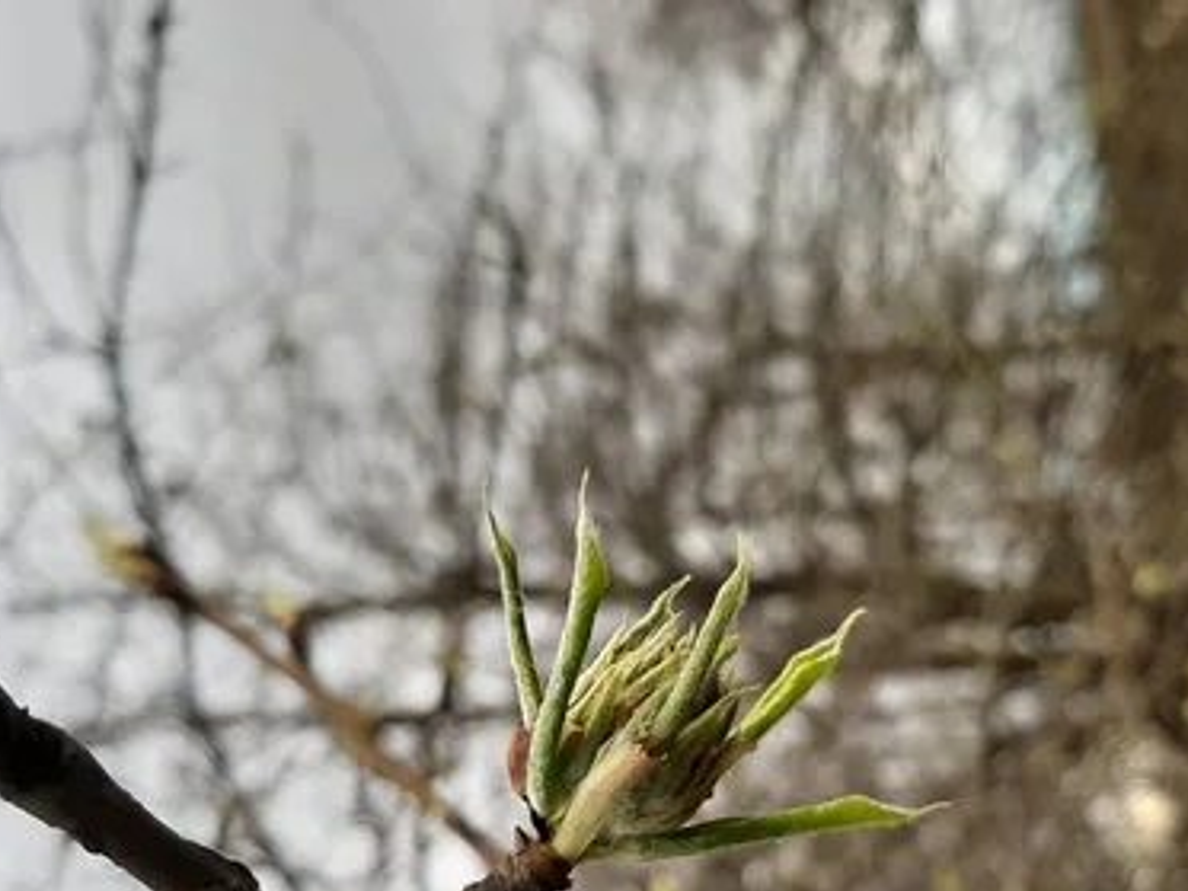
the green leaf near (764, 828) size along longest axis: 2.4 cm.
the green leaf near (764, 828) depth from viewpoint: 16.6 cm.
